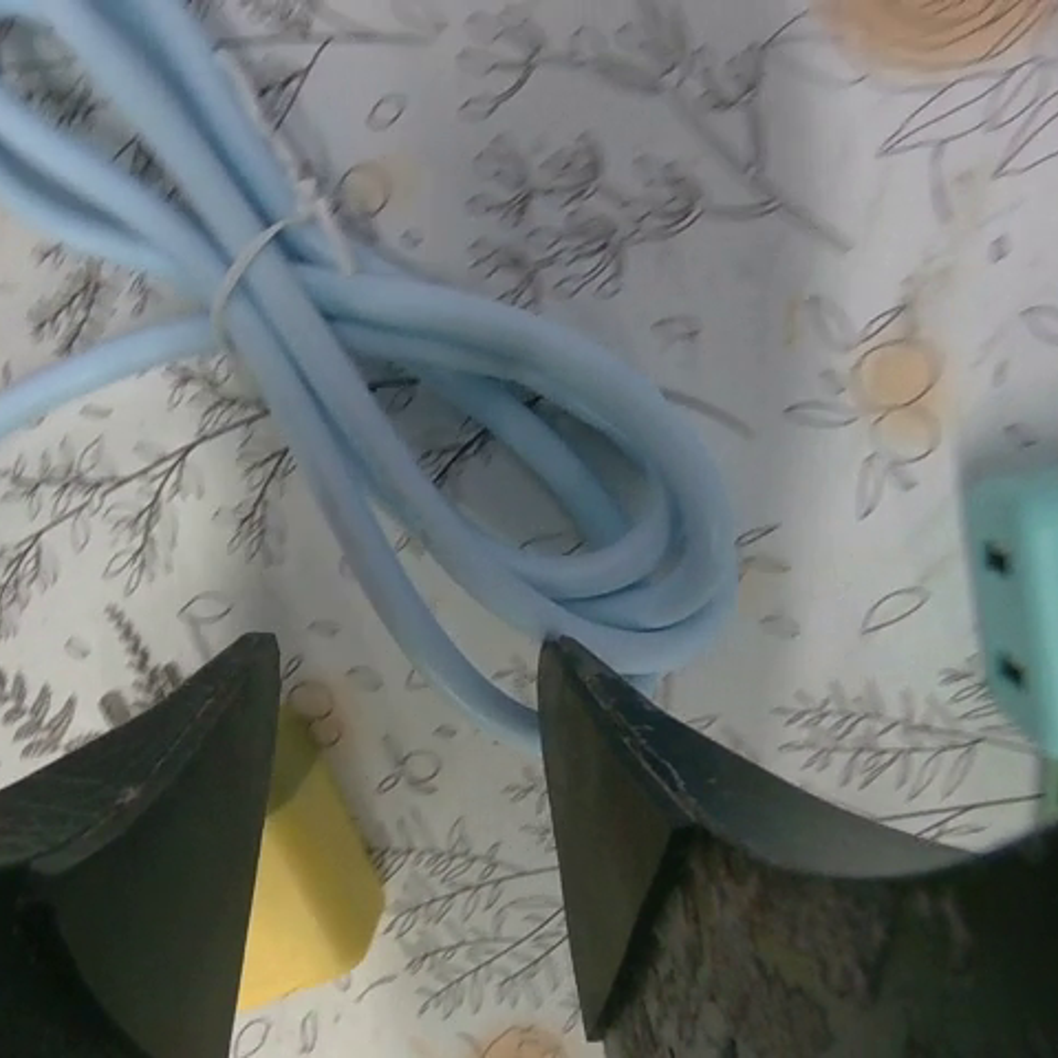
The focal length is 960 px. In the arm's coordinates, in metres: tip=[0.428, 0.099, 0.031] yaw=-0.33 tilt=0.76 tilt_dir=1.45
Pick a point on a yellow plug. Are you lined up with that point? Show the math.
Yellow plug: at (316, 882)
Spot straight below the gripper: (430, 629)
Offset right in the image ≈ -0.018 m
Offset up in the image ≈ -0.041 m
Image right, in the arm's axes = (cos(yaw), sin(yaw)) = (cos(-0.33), sin(-0.33)) = (0.946, -0.324)
Image up, in the arm's axes = (-sin(yaw), cos(yaw)) = (0.324, 0.946)
Move = offset right × image right + offset up × image up = -0.018 × (0.946, -0.324) + (-0.041) × (0.324, 0.946) = (-0.030, -0.033) m
Target = tip + move = (0.428, 0.099) + (-0.030, -0.033) = (0.398, 0.066) m
Length of the move = √((-0.030)² + (-0.033)²) = 0.045 m
Lined up (within 0.02 m)? 0.045 ≥ 0.02, so no
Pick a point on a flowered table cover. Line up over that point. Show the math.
Flowered table cover: at (873, 208)
Spot straight below the gripper: (430, 629)
Offset right in the image ≈ 0.070 m
Offset up in the image ≈ 0.070 m
Image right, in the arm's axes = (cos(yaw), sin(yaw)) = (cos(-0.33), sin(-0.33)) = (0.946, -0.324)
Image up, in the arm's axes = (-sin(yaw), cos(yaw)) = (0.324, 0.946)
Move = offset right × image right + offset up × image up = 0.070 × (0.946, -0.324) + 0.070 × (0.324, 0.946) = (0.089, 0.044) m
Target = tip + move = (0.428, 0.099) + (0.089, 0.044) = (0.517, 0.143) m
Length of the move = √(0.089² + 0.044²) = 0.099 m
Lined up to begin with (within 0.02 m)? 0.099 ≥ 0.02, so no
